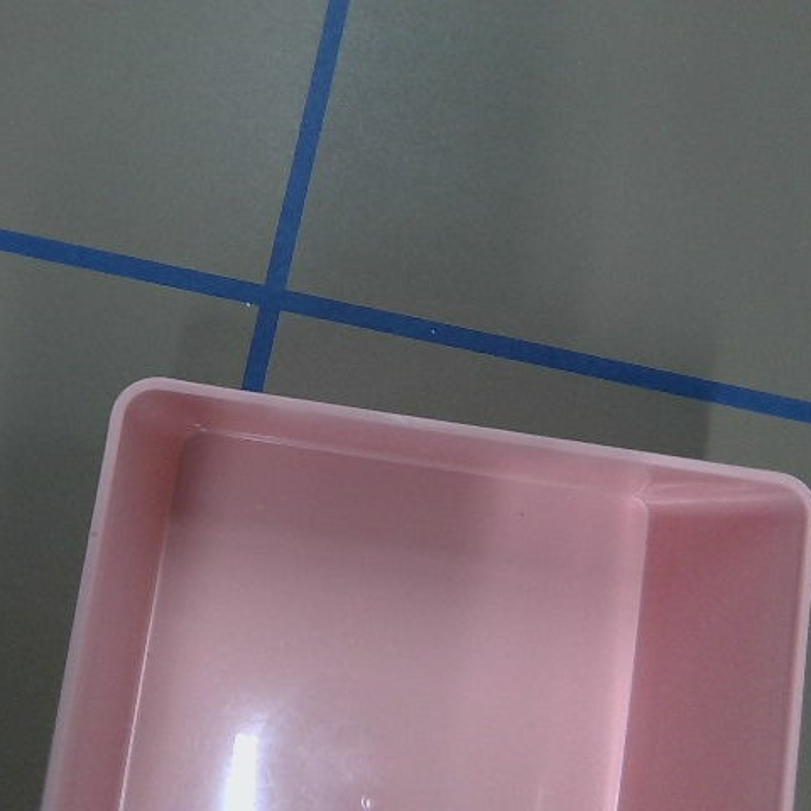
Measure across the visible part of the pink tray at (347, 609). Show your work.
True size ≈ 24.7 cm
Edge pixels: (81, 593), (803, 660)
Size in the image = √((803 - 81)² + (660 - 593)²) = 725 px
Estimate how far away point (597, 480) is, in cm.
34.5
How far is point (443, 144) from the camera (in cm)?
38.2
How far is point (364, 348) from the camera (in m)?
0.371
